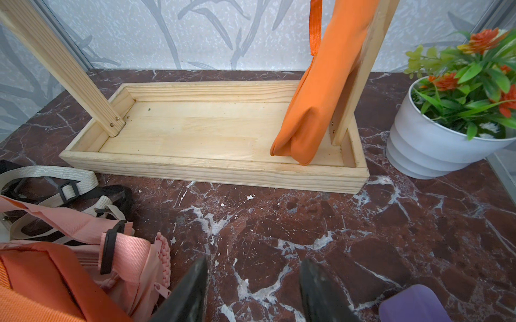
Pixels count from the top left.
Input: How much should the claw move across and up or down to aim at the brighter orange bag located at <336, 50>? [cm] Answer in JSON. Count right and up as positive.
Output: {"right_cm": 6.4, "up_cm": 9.7}
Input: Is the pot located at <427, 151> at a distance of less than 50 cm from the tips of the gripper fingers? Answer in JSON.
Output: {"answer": true}
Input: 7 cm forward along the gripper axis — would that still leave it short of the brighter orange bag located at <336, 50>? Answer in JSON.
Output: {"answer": true}
